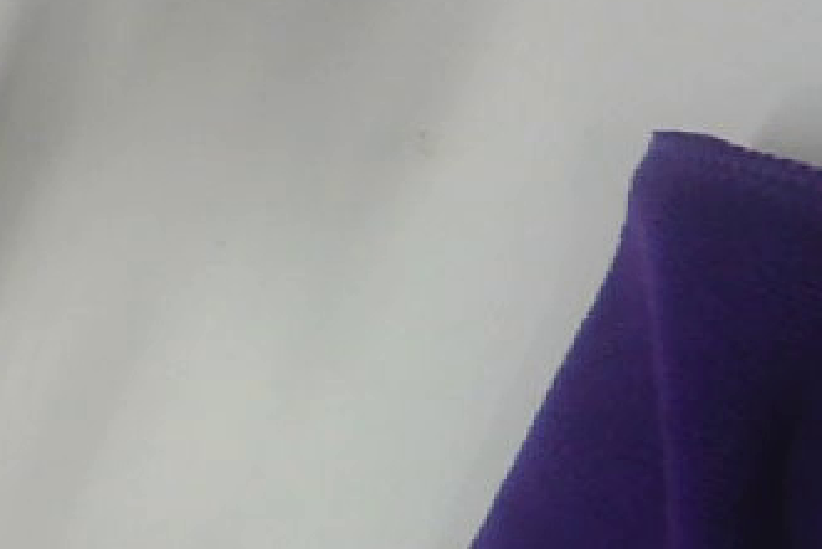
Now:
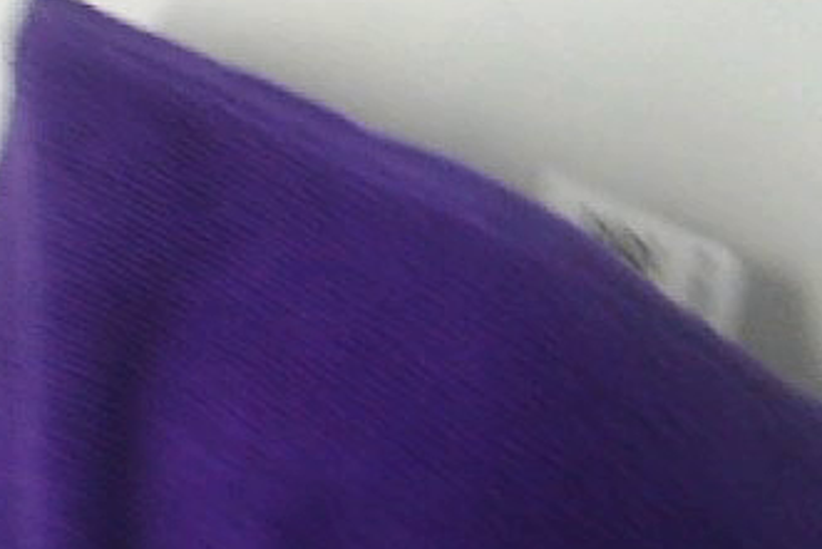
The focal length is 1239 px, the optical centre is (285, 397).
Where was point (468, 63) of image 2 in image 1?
out of view
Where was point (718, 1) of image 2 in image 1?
out of view
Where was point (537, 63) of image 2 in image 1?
out of view
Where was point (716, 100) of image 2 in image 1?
out of view
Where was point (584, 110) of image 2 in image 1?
out of view
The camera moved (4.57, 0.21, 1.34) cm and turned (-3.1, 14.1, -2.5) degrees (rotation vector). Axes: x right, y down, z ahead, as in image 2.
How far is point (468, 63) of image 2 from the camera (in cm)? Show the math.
Same point in image 1: out of view, so can't triangulate
Depth by eye ≈ 21.7 cm
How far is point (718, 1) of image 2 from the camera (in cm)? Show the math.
Same point in image 1: out of view, so can't triangulate
Depth by eye ≈ 20.1 cm
